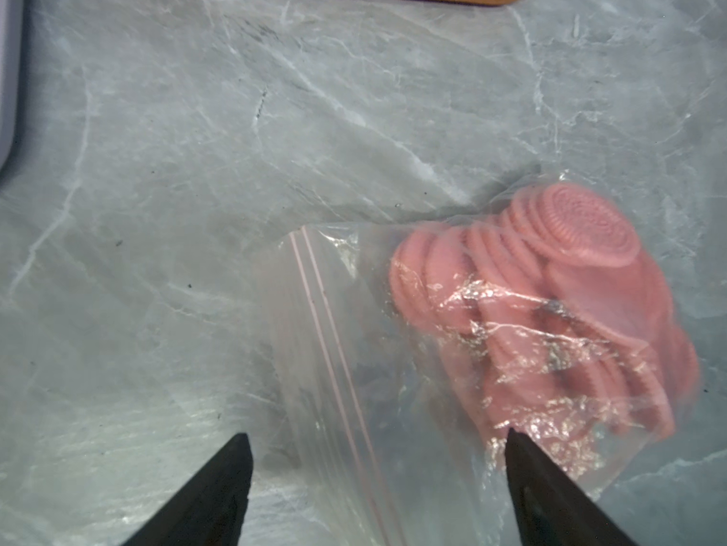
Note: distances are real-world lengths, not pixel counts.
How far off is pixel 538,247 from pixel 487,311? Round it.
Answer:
3 cm.
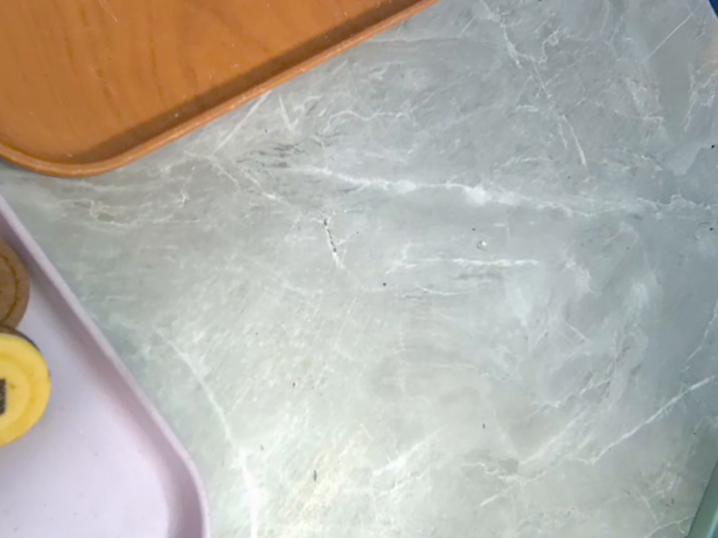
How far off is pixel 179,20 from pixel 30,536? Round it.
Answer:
16 cm.
